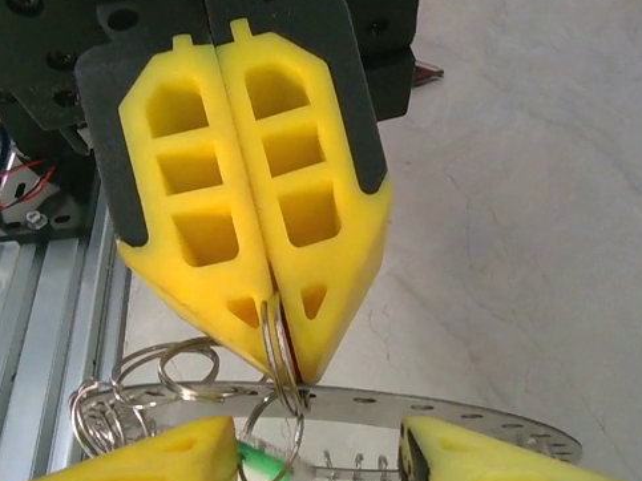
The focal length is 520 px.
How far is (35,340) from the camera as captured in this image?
31.1 centimetres

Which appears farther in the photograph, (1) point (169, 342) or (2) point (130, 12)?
(1) point (169, 342)

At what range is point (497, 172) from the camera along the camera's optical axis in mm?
386

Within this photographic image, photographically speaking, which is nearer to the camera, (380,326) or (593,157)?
(380,326)

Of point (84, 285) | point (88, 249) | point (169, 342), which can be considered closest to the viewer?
point (169, 342)

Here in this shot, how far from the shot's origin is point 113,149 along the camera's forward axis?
95mm

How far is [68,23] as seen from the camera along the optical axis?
0.107m

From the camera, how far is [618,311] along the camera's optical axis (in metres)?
0.310

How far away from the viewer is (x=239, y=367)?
29.6cm

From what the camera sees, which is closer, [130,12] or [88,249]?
[130,12]

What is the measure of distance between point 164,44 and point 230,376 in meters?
0.225

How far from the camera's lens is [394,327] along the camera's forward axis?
0.309 m

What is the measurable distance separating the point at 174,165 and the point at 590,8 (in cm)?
56.5

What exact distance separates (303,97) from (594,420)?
0.254m

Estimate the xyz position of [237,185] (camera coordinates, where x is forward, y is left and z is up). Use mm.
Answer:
(94, 15, 10)

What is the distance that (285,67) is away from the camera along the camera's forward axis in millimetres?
97

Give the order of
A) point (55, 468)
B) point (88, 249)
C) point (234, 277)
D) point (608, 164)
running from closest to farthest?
point (234, 277) < point (55, 468) < point (88, 249) < point (608, 164)

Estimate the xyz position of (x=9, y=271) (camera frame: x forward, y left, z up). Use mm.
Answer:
(343, 208, -21)

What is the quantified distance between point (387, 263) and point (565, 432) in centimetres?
13.7

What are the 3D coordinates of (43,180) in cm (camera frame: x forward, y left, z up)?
(37.6, 20.3, 4.4)

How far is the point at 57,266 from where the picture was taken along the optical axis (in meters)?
0.345

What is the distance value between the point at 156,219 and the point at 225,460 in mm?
44

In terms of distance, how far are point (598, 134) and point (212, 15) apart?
390mm
